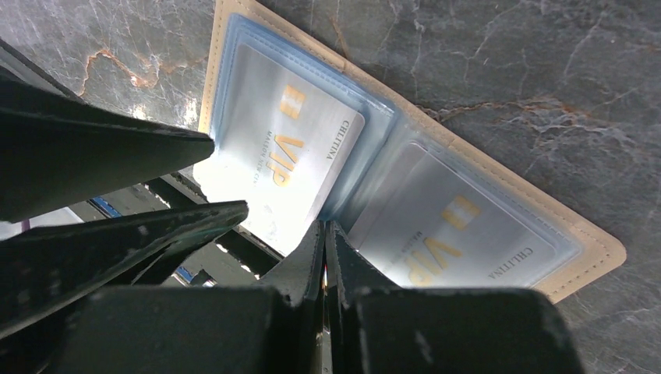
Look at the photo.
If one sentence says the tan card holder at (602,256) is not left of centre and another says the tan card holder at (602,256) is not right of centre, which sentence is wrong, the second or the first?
the second
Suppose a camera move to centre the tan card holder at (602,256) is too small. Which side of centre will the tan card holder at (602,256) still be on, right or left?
right
